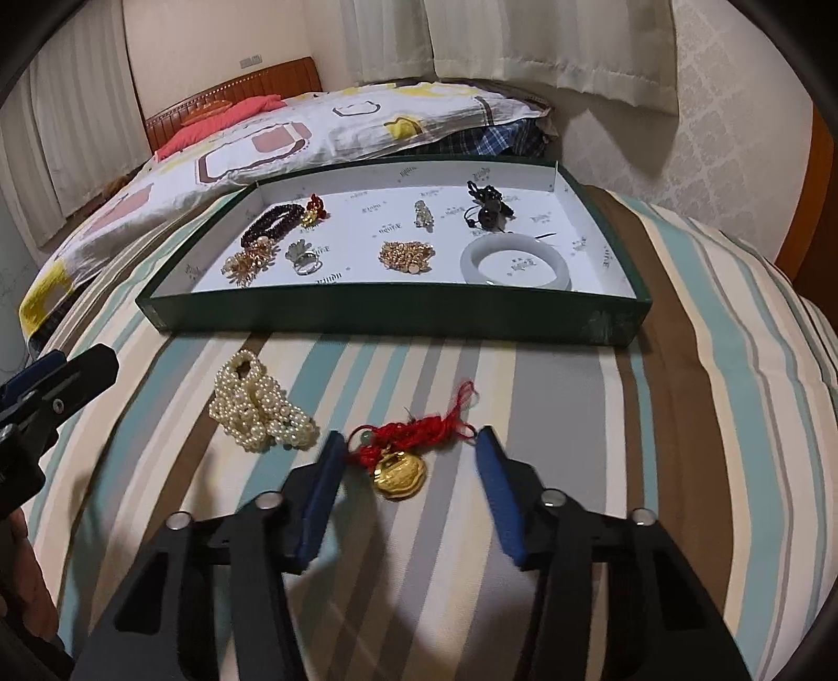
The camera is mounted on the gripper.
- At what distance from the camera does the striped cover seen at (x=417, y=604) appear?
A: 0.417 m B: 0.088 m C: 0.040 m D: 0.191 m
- B
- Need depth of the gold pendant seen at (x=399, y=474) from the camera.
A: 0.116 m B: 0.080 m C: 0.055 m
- A
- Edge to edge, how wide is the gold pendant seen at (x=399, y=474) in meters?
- 0.019 m.
